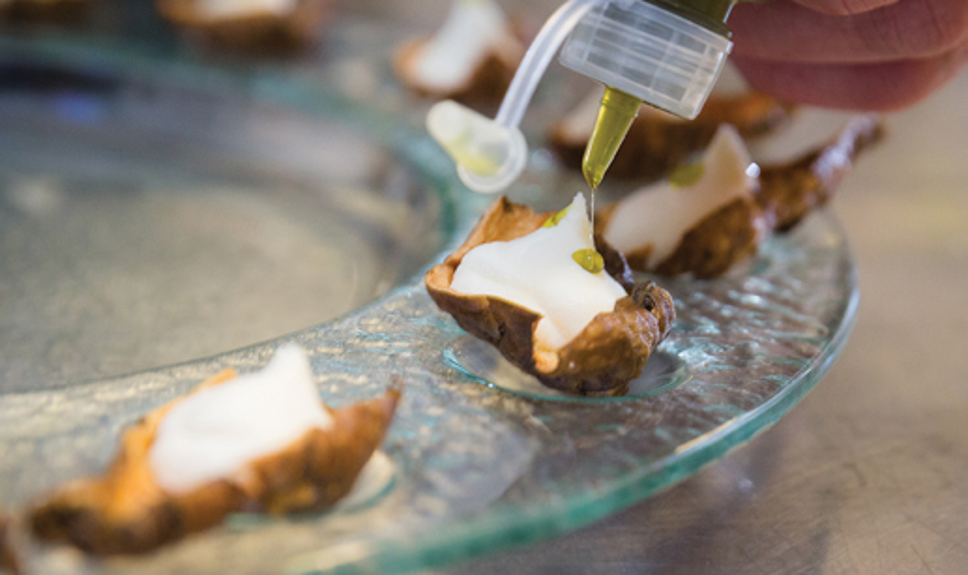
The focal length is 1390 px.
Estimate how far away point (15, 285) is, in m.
0.410
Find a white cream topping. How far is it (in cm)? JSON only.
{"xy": [236, 424], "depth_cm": 25.2}
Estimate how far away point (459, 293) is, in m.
0.294
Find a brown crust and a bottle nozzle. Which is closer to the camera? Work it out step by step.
Brown crust: at (201, 508), depth ≈ 24.1 cm
Bottle nozzle: at (609, 133), depth ≈ 30.1 cm
Depths: 24.1 < 30.1
Closer to the camera: brown crust
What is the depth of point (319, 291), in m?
0.424
